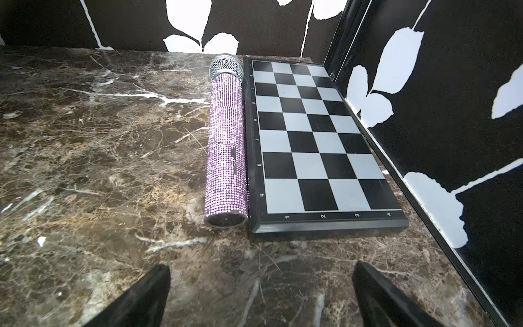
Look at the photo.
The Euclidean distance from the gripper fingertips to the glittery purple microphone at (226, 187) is 75 millimeters.
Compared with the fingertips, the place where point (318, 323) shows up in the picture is lower.
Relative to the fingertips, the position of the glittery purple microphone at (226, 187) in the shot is higher.
